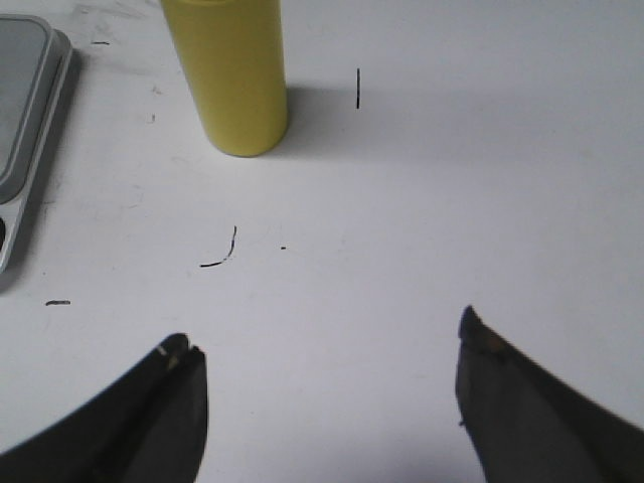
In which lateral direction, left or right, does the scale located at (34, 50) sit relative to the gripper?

left

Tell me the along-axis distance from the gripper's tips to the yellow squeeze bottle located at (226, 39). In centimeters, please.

18.0

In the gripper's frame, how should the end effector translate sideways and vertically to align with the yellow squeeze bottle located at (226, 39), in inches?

2.1 left; 2.9 up

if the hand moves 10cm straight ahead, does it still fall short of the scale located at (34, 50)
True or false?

True

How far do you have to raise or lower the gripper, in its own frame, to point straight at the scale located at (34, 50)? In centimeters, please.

6.6 up

